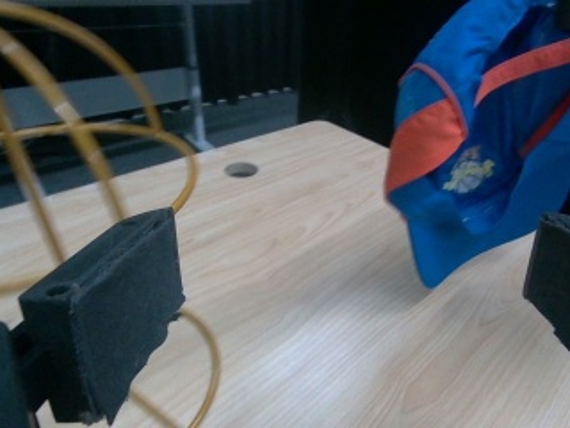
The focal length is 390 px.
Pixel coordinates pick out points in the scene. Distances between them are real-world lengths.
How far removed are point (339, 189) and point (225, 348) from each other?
0.30 meters

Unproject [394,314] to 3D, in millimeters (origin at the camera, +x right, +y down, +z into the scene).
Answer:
(106, 97, 364)

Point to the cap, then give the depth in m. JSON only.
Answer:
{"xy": [483, 141], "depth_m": 0.286}

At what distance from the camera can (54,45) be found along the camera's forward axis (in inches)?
65.95

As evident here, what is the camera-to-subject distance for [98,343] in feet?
0.22

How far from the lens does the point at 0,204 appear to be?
1.55 m

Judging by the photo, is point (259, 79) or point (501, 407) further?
point (259, 79)

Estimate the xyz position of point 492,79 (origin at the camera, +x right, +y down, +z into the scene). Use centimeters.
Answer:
(13.3, -8.6, 23.6)

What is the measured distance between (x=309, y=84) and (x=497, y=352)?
1.49 metres

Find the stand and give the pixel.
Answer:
(54, 141)

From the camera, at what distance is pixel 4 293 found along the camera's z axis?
0.38m

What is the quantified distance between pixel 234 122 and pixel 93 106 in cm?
81.1

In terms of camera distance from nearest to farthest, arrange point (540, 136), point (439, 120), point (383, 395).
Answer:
1. point (439, 120)
2. point (540, 136)
3. point (383, 395)

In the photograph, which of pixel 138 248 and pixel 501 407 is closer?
pixel 138 248

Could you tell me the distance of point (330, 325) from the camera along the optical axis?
13.91 inches

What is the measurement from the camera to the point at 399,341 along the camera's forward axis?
33.8 centimetres

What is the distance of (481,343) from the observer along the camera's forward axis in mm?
336

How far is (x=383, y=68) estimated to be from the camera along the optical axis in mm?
1559

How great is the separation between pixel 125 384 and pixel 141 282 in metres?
0.02
